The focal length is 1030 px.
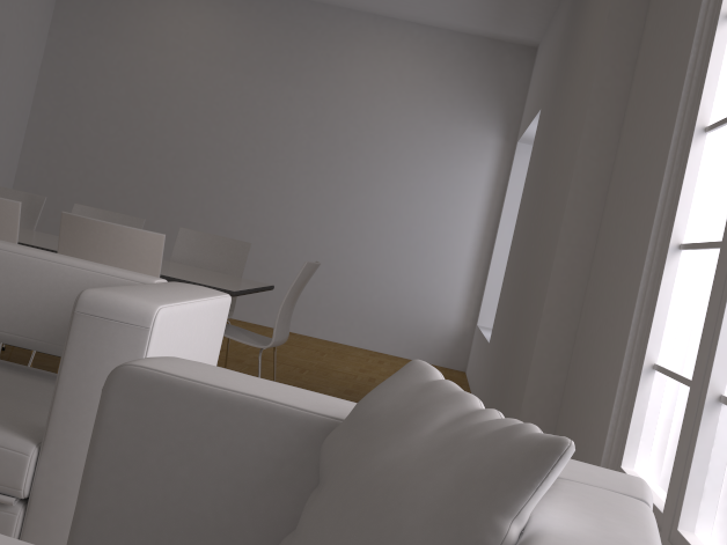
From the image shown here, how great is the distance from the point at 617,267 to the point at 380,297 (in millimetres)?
6652

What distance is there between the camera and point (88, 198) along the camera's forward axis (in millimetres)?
11068

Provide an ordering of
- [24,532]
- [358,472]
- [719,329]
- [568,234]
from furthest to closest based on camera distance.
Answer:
[568,234] → [719,329] → [24,532] → [358,472]

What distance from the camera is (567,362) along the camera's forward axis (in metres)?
5.03

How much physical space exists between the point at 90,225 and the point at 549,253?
230cm

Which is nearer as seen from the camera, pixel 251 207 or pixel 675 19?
pixel 675 19

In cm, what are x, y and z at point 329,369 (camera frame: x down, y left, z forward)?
(80, 28, 855)

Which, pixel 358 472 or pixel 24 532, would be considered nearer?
pixel 358 472

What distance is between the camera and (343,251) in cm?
1089

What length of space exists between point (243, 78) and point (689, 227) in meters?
8.14

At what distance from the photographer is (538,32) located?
33.0 ft

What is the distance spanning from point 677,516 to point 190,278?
3014 millimetres

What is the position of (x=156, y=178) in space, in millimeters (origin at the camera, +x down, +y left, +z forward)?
(-1008, 2215, 11015)

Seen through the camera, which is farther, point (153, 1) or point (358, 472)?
point (153, 1)

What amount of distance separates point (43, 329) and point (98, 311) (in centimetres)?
71

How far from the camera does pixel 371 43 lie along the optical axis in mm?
10837

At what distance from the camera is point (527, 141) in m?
10.3

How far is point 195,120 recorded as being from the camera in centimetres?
1098

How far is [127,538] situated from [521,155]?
9.40 m

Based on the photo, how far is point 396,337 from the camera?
10856 mm

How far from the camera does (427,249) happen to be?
1083 cm

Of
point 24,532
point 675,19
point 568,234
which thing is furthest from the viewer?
point 568,234

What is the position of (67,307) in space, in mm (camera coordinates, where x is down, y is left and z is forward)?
(94, 806, 2822)
